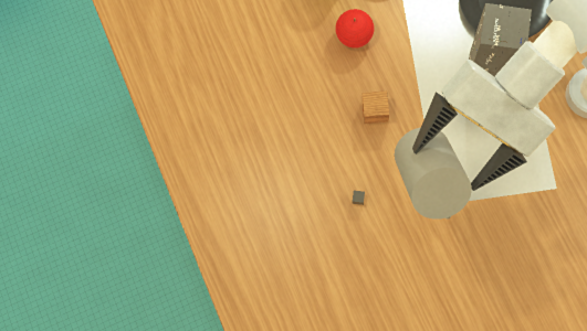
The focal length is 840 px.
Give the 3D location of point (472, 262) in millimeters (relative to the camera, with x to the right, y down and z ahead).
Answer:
(302, 163, 1411)

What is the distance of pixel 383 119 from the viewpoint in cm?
147.0

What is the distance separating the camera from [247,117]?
4.946 feet

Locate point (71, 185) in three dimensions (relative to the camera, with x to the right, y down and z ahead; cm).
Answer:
(-62.2, 5.7, 240.7)

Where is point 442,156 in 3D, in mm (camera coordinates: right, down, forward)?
(204, -13, 1142)

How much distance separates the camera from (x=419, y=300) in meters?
1.401

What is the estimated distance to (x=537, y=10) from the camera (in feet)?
4.947

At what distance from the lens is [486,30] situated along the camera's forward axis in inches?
51.09

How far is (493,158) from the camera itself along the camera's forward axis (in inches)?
47.03

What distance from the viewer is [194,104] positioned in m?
1.522

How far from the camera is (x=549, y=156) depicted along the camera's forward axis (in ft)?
4.746

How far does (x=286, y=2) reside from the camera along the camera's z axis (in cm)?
155.9
